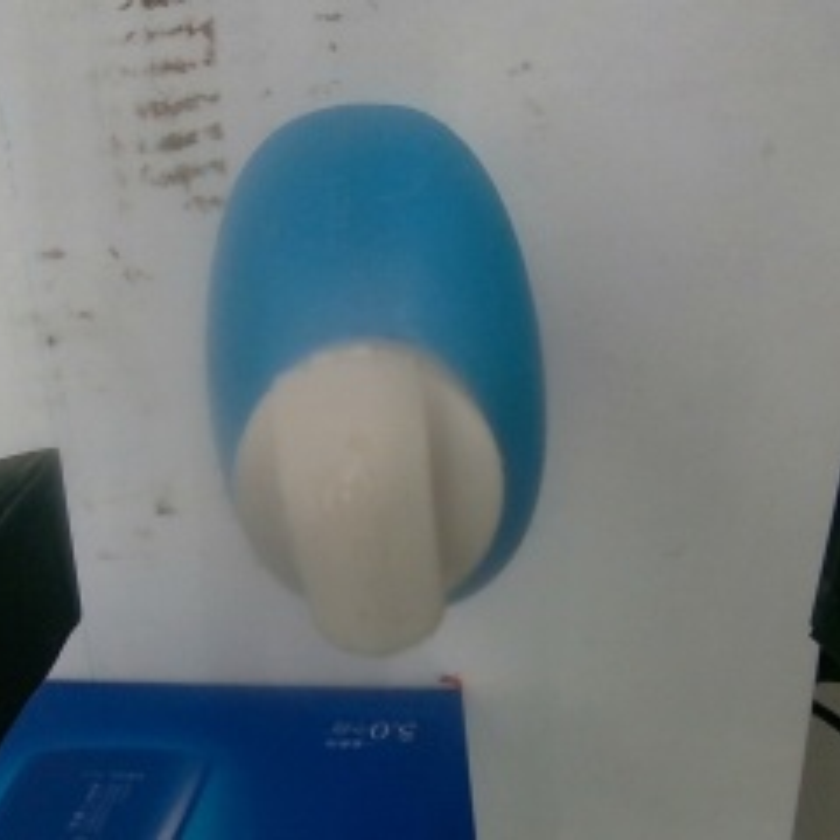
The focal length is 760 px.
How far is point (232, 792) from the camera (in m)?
0.256
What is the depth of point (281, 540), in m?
0.088
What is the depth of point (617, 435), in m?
0.280
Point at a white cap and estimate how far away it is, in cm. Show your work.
Position in the image: (365, 463)
Edges: (284, 374), (452, 585)
Span in pixels = √((452 - 284)² + (585 - 374)²) = 270 px
True span ≈ 3.2 cm
Distance = focal length · true span / span in pixels = 760 · 3.2 / 270 = 9.0 cm
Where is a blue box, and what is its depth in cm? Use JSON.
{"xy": [134, 761], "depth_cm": 27.1}
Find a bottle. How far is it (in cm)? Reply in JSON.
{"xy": [376, 372], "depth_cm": 8.8}
